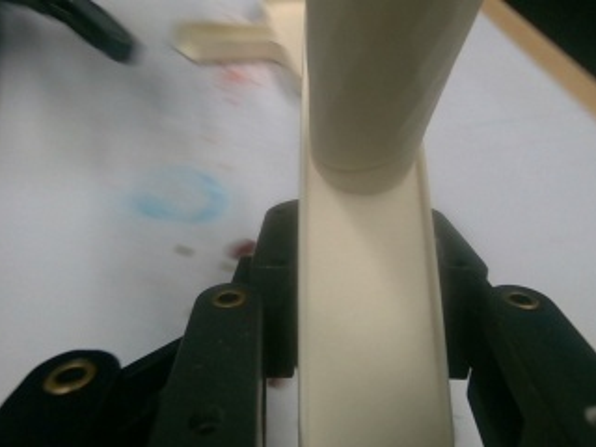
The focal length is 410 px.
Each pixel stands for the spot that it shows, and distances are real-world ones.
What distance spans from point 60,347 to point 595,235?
344mm

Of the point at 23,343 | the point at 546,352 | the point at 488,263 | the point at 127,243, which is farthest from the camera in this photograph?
the point at 488,263

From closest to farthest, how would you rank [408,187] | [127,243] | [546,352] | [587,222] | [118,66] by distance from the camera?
[546,352]
[408,187]
[127,243]
[587,222]
[118,66]

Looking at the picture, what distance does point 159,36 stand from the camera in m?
0.350

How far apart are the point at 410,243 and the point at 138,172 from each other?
22.0 centimetres

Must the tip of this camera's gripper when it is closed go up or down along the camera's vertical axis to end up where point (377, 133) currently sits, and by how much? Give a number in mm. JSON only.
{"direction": "up", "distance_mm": 24}

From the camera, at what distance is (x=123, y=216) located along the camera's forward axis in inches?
9.42

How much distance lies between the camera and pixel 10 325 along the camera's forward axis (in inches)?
7.71

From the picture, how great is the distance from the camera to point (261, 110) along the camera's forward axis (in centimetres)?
31.2

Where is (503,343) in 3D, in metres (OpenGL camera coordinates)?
(0.032, -0.019, -0.062)

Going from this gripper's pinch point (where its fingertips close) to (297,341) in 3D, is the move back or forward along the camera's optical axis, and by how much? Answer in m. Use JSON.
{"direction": "back", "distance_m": 0.034}

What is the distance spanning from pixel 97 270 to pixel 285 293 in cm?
17.2

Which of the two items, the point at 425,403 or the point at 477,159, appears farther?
the point at 477,159

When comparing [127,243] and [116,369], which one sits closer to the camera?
[116,369]

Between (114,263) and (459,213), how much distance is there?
0.220 metres

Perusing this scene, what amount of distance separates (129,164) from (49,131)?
60 millimetres

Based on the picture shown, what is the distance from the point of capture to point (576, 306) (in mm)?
245

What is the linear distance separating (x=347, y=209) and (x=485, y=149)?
0.923ft

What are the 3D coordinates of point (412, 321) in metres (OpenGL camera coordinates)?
(0.021, -0.018, -0.074)

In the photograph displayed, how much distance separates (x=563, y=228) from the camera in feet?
0.930

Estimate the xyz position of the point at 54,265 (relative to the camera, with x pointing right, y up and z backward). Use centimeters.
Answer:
(-12.6, -2.2, -21.6)

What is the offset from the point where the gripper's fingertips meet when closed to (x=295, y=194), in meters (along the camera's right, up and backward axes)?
(-0.016, 0.025, -0.154)

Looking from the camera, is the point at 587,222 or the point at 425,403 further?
the point at 587,222

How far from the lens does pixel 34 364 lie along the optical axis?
0.187 metres

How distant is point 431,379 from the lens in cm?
6.8

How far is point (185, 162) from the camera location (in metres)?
0.270

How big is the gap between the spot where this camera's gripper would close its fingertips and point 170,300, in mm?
133
